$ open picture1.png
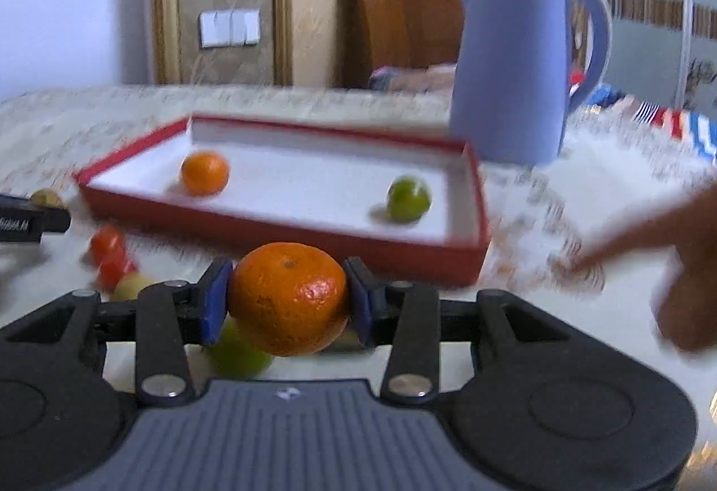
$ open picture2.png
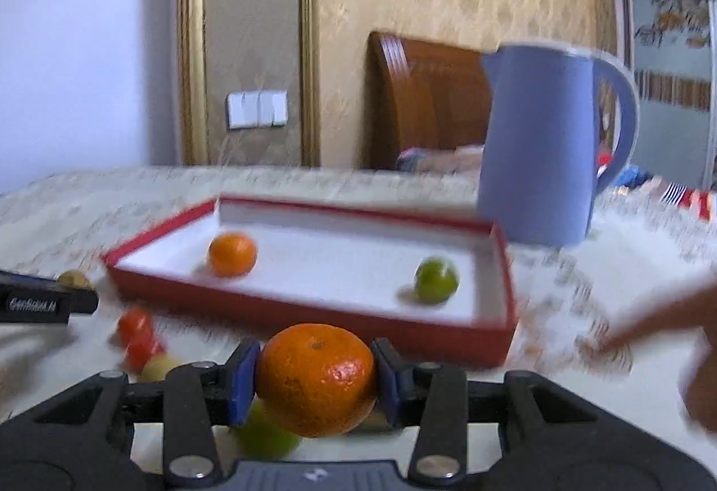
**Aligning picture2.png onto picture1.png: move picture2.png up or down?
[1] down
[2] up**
2

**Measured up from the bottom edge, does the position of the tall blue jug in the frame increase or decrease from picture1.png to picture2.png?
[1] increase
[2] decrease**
2

